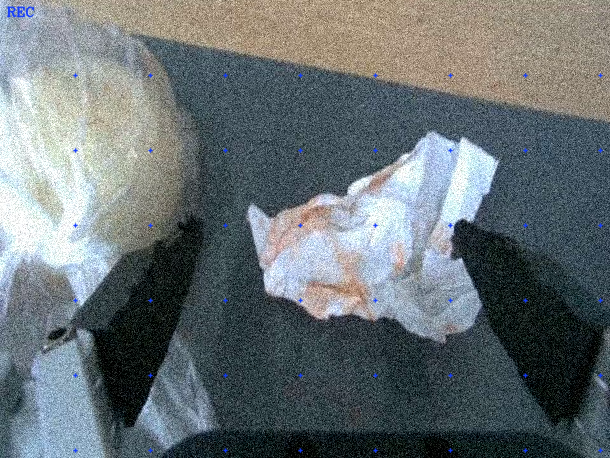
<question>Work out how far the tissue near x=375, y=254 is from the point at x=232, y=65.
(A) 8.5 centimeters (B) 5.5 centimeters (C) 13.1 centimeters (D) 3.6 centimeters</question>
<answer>C</answer>
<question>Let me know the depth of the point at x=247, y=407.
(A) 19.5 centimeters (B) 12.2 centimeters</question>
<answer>B</answer>
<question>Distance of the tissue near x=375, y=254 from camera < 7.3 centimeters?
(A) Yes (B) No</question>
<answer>B</answer>
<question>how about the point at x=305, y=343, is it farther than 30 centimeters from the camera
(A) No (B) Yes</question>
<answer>A</answer>
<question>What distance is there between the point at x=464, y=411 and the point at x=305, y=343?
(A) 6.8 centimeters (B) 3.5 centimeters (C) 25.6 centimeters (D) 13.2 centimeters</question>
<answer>A</answer>
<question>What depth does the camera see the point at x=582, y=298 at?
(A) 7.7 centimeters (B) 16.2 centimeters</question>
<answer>A</answer>
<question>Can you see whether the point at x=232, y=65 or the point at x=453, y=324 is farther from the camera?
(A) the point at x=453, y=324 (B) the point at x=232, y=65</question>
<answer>B</answer>
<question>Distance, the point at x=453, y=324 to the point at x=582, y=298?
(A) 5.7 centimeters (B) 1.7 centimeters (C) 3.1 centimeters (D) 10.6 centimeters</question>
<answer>A</answer>
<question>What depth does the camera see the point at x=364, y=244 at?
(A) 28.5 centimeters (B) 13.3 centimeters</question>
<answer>B</answer>
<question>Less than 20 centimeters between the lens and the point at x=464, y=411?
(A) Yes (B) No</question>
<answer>A</answer>
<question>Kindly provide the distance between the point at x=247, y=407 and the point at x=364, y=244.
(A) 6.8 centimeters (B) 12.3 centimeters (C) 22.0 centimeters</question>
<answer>A</answer>
